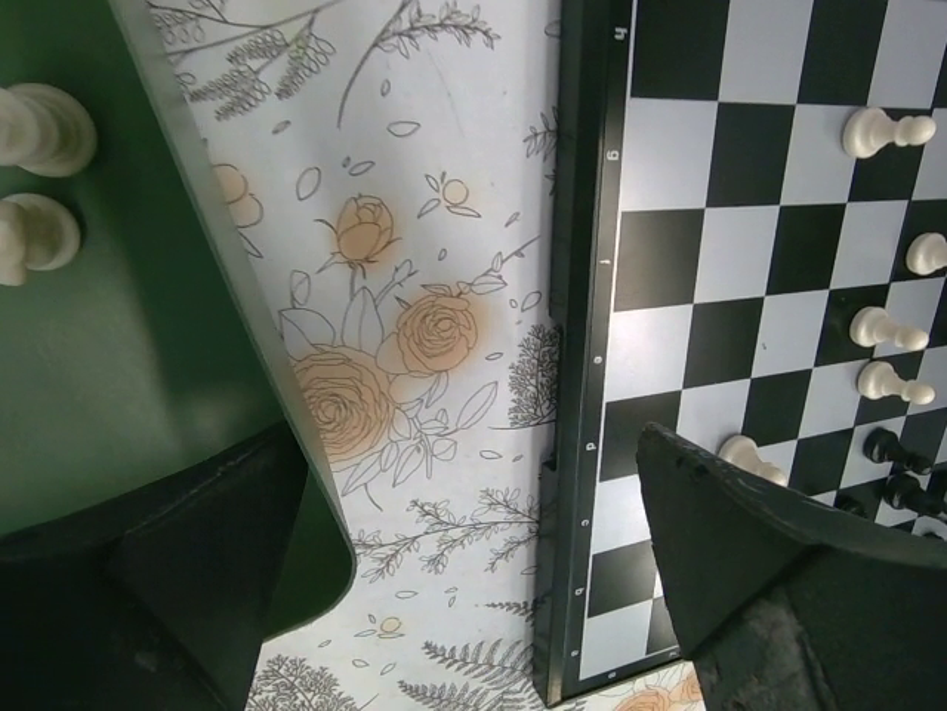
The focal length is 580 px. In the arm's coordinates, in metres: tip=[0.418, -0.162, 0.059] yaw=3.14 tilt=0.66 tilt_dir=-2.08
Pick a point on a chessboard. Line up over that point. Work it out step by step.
Chessboard: at (745, 237)
Spot straight below the gripper: (421, 381)
Offset right in the image ≈ 0.109 m
Offset up in the image ≈ 0.046 m
Image right, in the arm's axes = (cos(yaw), sin(yaw)) = (cos(3.14), sin(3.14)) = (-1.000, 0.002)
Image up, in the arm's axes = (-sin(yaw), cos(yaw)) = (-0.002, -1.000)
Move = offset right × image right + offset up × image up = 0.109 × (-1.000, 0.002) + 0.046 × (-0.002, -1.000) = (-0.109, -0.046) m
New position = tip + move = (0.418, -0.162) + (-0.109, -0.046) = (0.309, -0.208) m
Distance to move = √((-0.109)² + (-0.046)²) = 0.118 m
Lined up to begin with (within 0.02 m)? 0.118 ≥ 0.02, so no
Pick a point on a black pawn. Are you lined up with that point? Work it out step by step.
Black pawn: at (882, 448)
Spot straight below the gripper: (421, 381)
Offset right in the image ≈ 0.203 m
Offset up in the image ≈ -0.047 m
Image right, in the arm's axes = (cos(yaw), sin(yaw)) = (cos(3.14), sin(3.14)) = (-1.000, 0.002)
Image up, in the arm's axes = (-sin(yaw), cos(yaw)) = (-0.002, -1.000)
Move = offset right × image right + offset up × image up = 0.203 × (-1.000, 0.002) + (-0.047) × (-0.002, -1.000) = (-0.203, 0.047) m
New position = tip + move = (0.418, -0.162) + (-0.203, 0.047) = (0.215, -0.115) m
Distance to move = √((-0.203)² + 0.047²) = 0.208 m
Lined up (within 0.02 m)? 0.208 ≥ 0.02, so no
